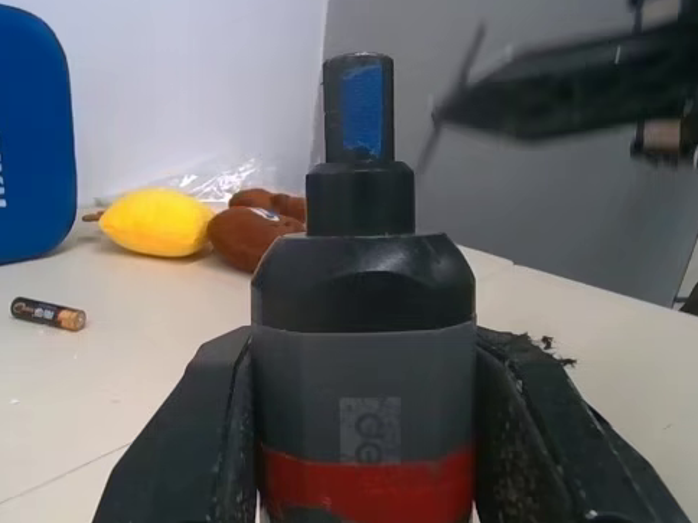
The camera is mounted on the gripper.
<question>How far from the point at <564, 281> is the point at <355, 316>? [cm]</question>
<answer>60.3cm</answer>
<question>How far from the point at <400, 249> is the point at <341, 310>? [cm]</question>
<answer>1.1cm</answer>
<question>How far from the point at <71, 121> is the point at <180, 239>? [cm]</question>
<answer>13.3cm</answer>
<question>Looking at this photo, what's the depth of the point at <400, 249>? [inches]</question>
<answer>3.0in</answer>
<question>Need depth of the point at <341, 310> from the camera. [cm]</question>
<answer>7.4cm</answer>
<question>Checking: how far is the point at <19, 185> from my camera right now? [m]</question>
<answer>0.445m</answer>
